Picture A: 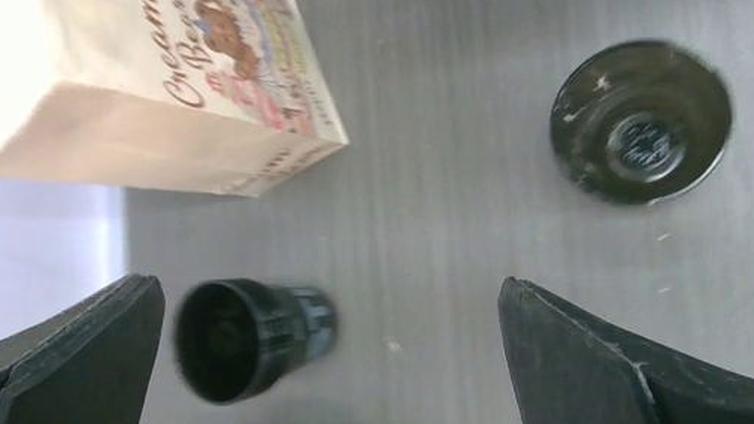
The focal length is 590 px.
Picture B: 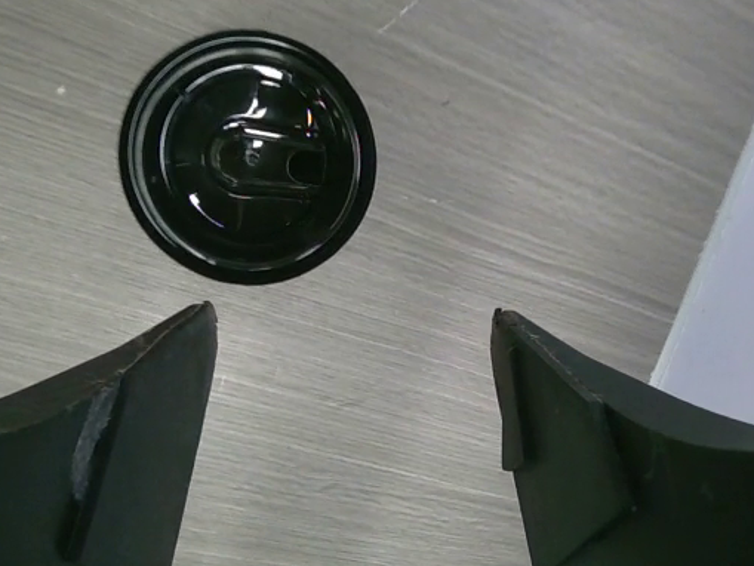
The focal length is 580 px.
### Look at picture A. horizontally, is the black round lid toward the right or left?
right

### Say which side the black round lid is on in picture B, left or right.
left

